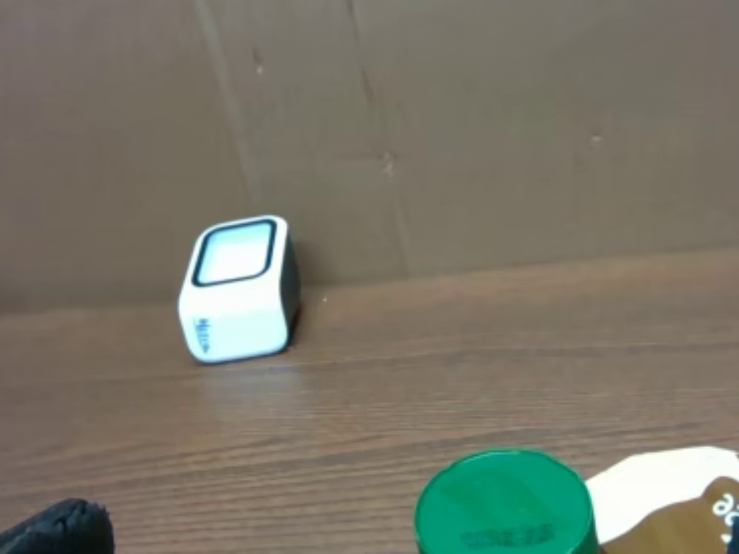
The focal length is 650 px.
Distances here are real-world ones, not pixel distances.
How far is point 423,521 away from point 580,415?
200 millimetres

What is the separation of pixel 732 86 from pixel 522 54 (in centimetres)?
17.1

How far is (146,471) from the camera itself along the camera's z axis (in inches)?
17.70

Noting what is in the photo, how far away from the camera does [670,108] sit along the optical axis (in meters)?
0.52

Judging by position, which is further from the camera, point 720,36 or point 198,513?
point 720,36

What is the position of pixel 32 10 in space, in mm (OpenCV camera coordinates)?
(-318, -253, 648)

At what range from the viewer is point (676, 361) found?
421mm

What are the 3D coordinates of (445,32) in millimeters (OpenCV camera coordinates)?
(65, -206, 549)

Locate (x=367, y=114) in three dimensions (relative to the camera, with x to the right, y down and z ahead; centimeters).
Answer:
(0.0, -14.8, 59.9)

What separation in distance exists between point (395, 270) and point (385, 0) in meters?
0.25

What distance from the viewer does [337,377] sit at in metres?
0.51

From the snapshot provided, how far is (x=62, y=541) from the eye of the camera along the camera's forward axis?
0.09 metres

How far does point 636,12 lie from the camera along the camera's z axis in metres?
0.50

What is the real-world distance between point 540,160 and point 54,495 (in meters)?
0.46

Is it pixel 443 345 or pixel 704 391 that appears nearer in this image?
pixel 704 391

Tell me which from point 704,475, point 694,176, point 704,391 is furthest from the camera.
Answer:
point 694,176

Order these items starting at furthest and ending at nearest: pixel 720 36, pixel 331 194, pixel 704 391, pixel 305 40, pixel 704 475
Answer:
pixel 331 194, pixel 305 40, pixel 720 36, pixel 704 391, pixel 704 475

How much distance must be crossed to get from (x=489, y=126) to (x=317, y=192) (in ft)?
0.59

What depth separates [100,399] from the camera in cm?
56.1

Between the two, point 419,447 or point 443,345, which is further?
point 443,345

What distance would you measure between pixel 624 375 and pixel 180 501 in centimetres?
30.0

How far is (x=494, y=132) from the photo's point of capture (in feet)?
1.88

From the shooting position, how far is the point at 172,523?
1.295 feet
